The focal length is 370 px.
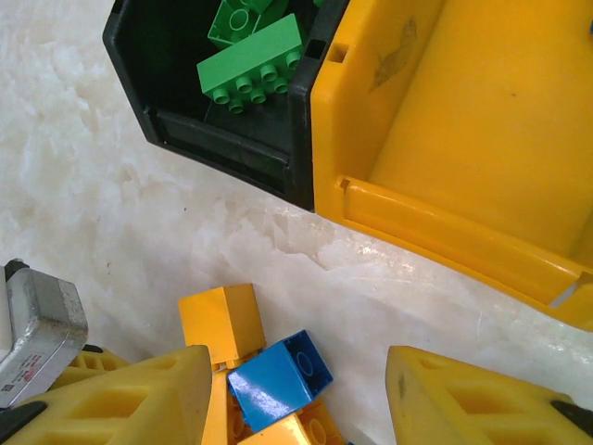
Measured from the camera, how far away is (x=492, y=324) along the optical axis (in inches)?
6.79

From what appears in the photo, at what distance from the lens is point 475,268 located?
14.7cm

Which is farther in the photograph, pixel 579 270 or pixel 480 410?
pixel 579 270

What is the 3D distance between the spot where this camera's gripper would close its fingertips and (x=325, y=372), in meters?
0.115

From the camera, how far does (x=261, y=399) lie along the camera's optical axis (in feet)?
0.590

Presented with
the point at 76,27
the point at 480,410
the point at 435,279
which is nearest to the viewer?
the point at 480,410

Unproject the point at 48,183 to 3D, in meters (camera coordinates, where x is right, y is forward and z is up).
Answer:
(-0.209, 0.304, 0.037)

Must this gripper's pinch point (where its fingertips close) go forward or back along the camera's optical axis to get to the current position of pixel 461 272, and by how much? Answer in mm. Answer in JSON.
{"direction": "forward", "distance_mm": 58}

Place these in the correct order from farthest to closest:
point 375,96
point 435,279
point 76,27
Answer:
point 76,27 → point 435,279 → point 375,96

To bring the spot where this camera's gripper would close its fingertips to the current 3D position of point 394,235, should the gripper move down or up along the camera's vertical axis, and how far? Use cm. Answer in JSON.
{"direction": "up", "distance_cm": 3.2}

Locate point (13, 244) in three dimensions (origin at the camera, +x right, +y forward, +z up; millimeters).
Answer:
(-247, 315, -16)

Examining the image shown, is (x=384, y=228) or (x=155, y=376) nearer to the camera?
(x=155, y=376)

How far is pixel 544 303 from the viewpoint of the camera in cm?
13.8

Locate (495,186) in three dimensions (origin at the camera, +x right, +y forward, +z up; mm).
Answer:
(95, 174, 19)

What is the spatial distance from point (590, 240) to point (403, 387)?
0.390 feet

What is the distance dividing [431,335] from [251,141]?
0.133 meters

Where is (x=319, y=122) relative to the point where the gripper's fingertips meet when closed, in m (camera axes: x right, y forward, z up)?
(0.008, 0.045, 0.075)

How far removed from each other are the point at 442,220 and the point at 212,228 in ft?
0.480

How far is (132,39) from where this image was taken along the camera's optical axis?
182mm

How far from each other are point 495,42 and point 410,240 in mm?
112

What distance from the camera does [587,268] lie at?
124 millimetres

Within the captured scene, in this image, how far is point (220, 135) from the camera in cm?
18.8

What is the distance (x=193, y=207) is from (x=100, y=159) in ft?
0.327

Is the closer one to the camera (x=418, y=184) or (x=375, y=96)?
(x=375, y=96)

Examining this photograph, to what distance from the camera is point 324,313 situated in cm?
20.4

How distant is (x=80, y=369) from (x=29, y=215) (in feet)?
0.576

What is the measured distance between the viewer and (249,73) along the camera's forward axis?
199 mm
